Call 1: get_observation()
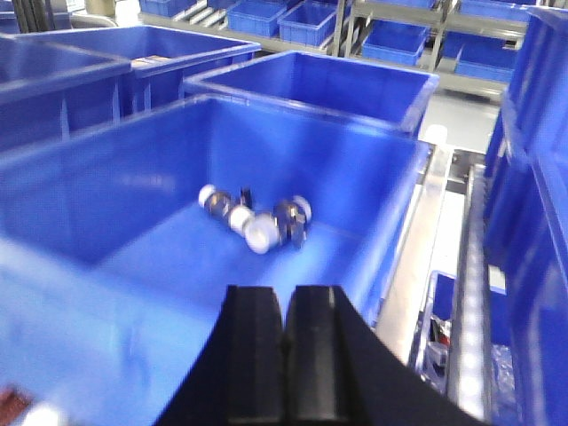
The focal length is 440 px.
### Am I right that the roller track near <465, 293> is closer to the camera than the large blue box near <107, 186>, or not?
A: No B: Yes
A: No

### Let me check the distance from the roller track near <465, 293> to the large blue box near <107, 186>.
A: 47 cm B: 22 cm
A: 47 cm

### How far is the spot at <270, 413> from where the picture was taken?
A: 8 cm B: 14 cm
A: 8 cm

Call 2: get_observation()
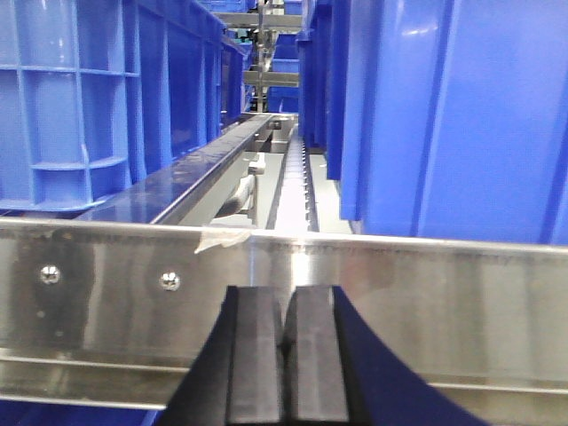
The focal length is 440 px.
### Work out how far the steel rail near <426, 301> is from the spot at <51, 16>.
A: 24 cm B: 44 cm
A: 24 cm

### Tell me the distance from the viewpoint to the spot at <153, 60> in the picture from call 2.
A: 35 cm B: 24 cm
A: 35 cm

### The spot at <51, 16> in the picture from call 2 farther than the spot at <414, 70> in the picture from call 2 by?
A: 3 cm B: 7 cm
A: 3 cm

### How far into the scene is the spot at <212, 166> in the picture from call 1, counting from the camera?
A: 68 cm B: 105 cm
A: 68 cm

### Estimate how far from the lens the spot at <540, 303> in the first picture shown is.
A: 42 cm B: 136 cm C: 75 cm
A: 42 cm

